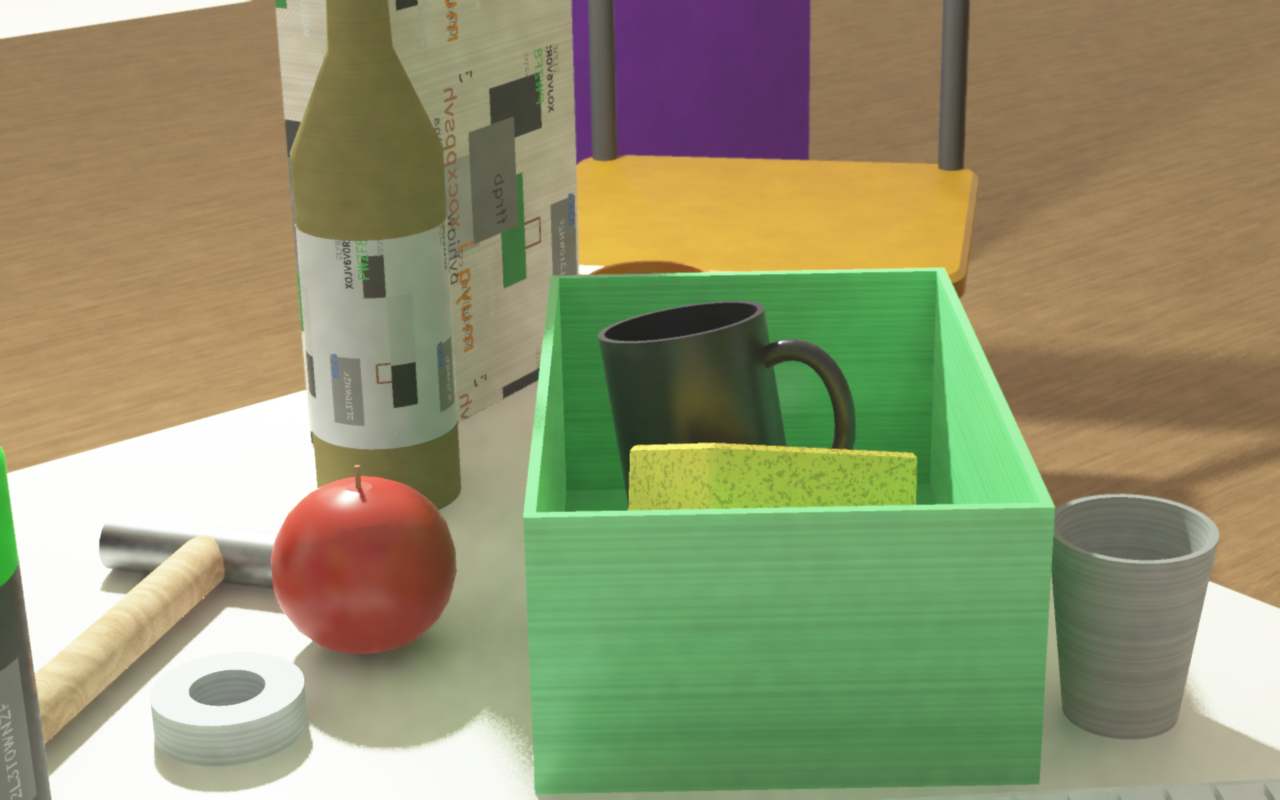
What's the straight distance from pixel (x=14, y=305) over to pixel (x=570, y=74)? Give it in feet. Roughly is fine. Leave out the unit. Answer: 8
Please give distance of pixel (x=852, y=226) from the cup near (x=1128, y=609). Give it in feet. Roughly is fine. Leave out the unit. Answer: 4
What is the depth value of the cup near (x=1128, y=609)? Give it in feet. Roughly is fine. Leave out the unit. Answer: 3
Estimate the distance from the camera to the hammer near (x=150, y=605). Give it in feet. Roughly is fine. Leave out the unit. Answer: 3
